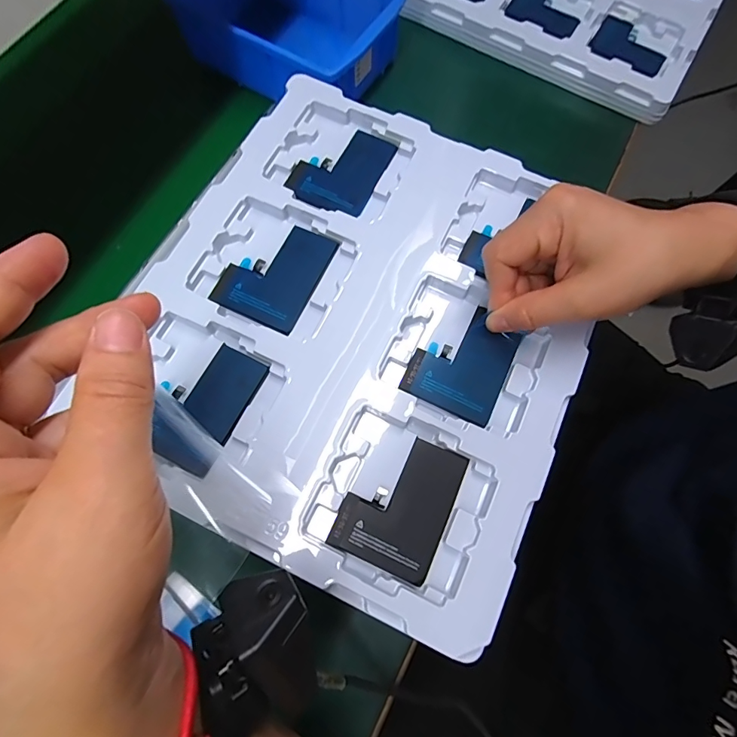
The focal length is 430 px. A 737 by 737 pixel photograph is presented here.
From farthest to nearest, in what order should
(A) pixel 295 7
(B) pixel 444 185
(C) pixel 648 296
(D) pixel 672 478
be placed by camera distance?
(A) pixel 295 7
(B) pixel 444 185
(D) pixel 672 478
(C) pixel 648 296

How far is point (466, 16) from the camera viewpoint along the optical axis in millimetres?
454

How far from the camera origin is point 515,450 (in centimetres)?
25.6

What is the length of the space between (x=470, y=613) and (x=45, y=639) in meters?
0.195

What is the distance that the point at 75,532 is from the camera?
100 millimetres

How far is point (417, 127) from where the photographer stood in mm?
328

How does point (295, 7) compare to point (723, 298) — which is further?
point (295, 7)

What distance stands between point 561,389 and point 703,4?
0.516 meters

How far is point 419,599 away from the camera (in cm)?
23.0

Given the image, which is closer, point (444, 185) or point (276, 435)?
point (276, 435)

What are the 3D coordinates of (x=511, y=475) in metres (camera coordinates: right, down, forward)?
(0.083, 0.062, 0.252)

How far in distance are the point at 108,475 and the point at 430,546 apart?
0.610 feet

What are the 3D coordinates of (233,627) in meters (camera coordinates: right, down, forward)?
(-0.051, 0.098, 0.163)

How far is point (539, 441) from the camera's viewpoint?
258 millimetres

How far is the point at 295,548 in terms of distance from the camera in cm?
23.4

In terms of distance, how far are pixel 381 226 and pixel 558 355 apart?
0.482 feet

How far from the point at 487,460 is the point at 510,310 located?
90 mm

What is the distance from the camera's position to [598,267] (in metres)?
0.224

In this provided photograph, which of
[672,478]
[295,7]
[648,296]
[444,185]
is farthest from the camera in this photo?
[295,7]

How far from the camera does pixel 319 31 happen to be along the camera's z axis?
477mm

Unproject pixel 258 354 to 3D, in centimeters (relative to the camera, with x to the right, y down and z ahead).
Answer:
(-6.9, -0.9, 27.0)

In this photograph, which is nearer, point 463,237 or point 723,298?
point 723,298

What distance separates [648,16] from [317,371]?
1.775ft
